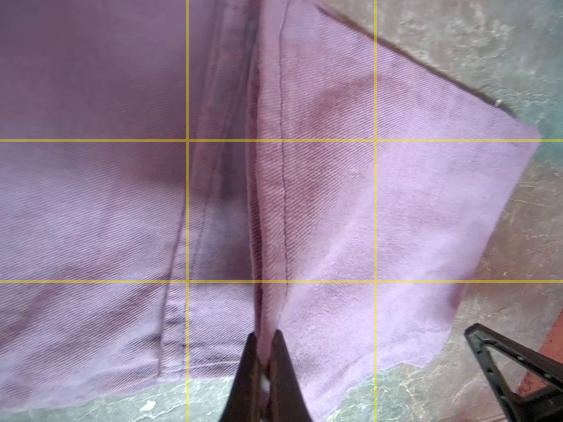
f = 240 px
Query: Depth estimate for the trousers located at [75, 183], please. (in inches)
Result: 4.4 inches
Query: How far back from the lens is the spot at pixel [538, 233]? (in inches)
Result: 14.4 inches
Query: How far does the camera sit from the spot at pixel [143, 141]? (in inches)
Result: 4.8 inches
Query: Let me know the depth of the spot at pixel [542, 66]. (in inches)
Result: 10.3 inches
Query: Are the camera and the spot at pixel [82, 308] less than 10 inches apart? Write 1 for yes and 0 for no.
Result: 1
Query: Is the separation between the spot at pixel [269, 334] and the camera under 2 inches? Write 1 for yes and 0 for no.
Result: 0
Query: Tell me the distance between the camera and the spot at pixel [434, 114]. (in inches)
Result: 8.0 inches
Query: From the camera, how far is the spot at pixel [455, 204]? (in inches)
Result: 9.1 inches
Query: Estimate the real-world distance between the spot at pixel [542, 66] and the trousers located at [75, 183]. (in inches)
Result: 16.4 inches
